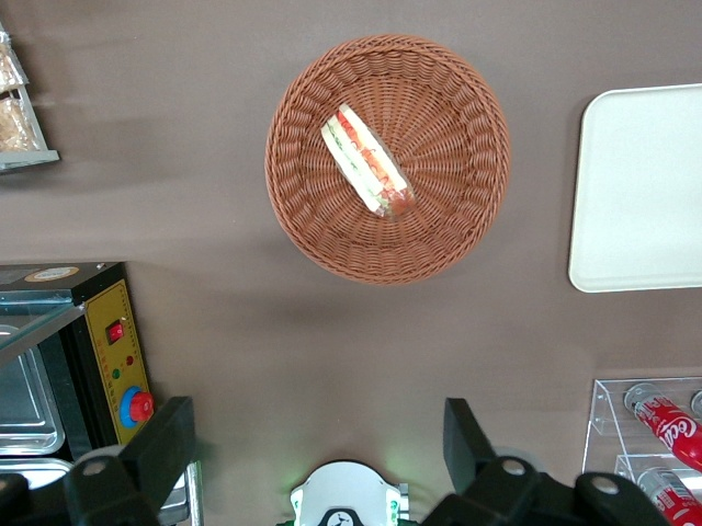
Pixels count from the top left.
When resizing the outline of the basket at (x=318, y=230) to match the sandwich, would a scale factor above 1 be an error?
Yes.
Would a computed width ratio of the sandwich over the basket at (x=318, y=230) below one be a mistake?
No.
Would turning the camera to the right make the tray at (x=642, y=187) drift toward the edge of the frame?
No.
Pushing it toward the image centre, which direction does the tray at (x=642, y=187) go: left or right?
Left.
